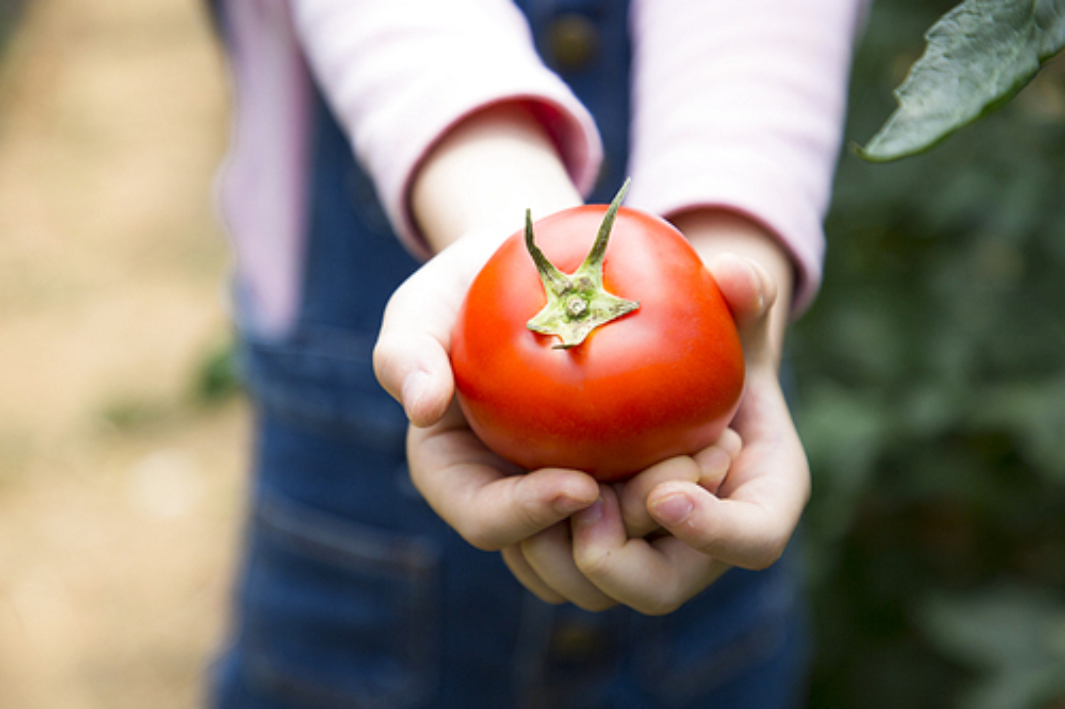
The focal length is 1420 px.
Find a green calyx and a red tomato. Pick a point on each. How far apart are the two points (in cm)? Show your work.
Green calyx: pixel (578, 288), depth ≈ 40.3 cm
Red tomato: pixel (612, 367), depth ≈ 39.7 cm
Offset across the image ≈ 2.4 cm
Depth offset = 40.3 − 39.7 = 0.6 cm
Straight-line distance = √(offset across the image² + depth offset²) = √(2.4² + 0.6²) = 2.5 cm
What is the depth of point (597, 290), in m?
0.404
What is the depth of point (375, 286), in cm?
58.7
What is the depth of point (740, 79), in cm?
49.3
